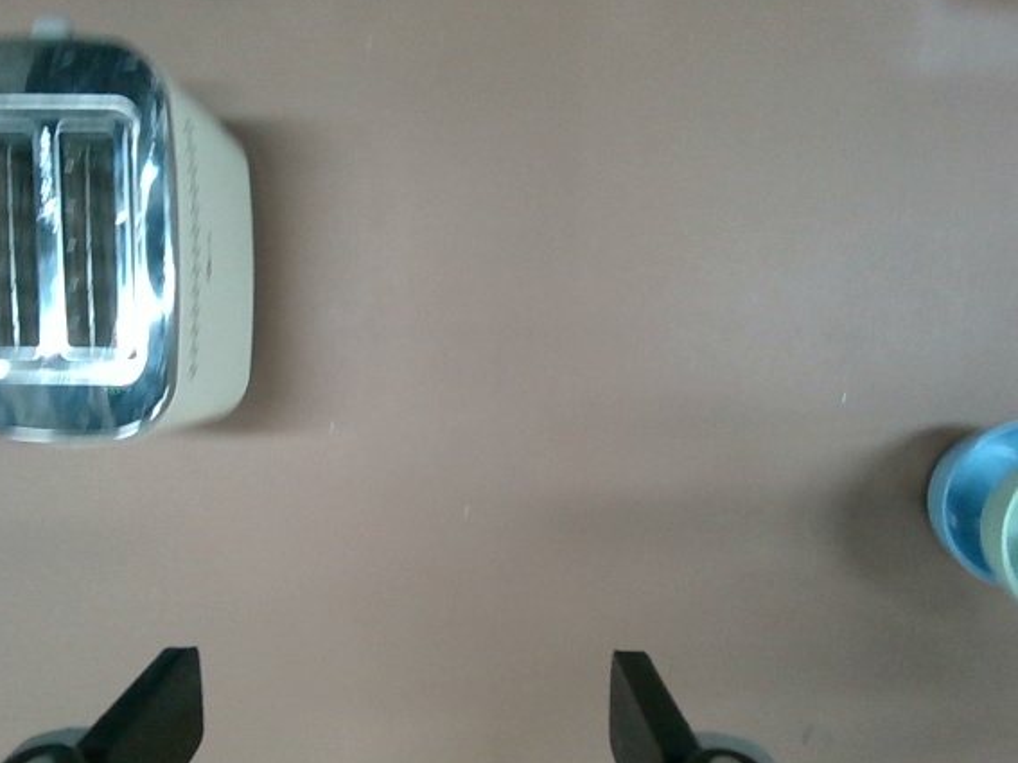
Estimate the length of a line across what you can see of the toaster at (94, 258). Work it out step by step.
Actual size ≈ 24.8 cm
Opposite edges: (87, 41), (101, 441)
Size in pixels = sqrt((101 - 87)^2 + (441 - 41)^2) = 400 px
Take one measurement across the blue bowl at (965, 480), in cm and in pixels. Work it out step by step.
Actual size ≈ 10.2 cm
Opposite edges: (961, 563), (979, 435)
Size in pixels = sqrt((979 - 961)^2 + (563 - 435)^2) = 129 px
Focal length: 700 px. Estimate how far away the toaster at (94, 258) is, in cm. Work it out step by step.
Depth = focal length * actual size / size in pixels = 700 * 24.8 / 400 = 43.4 cm
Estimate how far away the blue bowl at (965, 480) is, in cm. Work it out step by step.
Depth = focal length * actual size / size in pixels = 700 * 10.2 / 129 = 55.3 cm
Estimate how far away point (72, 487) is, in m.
0.63
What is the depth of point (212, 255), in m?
0.50
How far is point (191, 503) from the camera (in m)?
0.62
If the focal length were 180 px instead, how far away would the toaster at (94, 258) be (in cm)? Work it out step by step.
Depth = focal length * actual size / size in pixels = 180 * 24.8 / 400 = 11.2 cm
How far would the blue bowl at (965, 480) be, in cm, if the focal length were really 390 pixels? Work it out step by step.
Depth = focal length * actual size / size in pixels = 390 * 10.2 / 129 = 30.8 cm
